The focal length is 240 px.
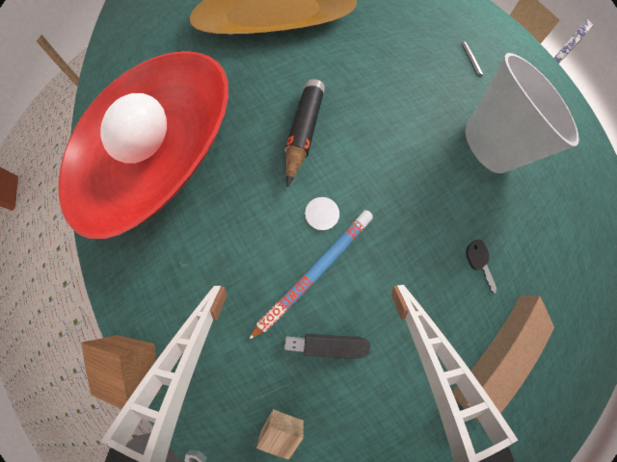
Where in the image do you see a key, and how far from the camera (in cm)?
[480,261], 15.2 cm

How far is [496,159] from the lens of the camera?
15.5 centimetres

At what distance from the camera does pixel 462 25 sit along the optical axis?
0.790 ft

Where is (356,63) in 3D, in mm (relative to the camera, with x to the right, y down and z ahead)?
(48, -170, 195)

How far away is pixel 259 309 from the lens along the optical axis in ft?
0.479

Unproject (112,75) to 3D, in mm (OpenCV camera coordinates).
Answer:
(-275, -218, 199)

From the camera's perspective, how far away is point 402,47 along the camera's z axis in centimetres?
20.6

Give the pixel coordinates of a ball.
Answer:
(133, 128)

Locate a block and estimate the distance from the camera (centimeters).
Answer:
(281, 434), 10.7 centimeters

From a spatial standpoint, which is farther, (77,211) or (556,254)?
(556,254)

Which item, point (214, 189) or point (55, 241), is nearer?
point (214, 189)

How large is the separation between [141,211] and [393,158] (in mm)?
195

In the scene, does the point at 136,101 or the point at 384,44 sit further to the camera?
the point at 384,44

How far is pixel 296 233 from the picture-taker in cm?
15.7

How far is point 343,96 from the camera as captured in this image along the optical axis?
18.3cm

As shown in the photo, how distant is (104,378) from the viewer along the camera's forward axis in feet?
0.301

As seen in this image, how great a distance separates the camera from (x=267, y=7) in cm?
21.8

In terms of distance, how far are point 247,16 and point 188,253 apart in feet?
0.986

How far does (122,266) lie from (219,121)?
0.136m

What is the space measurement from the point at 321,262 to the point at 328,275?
12 millimetres

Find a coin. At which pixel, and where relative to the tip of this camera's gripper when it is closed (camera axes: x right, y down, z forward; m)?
(322, 214), offset (0.009, -0.041, 0.046)

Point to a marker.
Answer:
(303, 127)

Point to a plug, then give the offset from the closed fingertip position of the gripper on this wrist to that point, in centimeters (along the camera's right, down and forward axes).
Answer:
(329,346), offset (1.2, 4.0, 2.0)
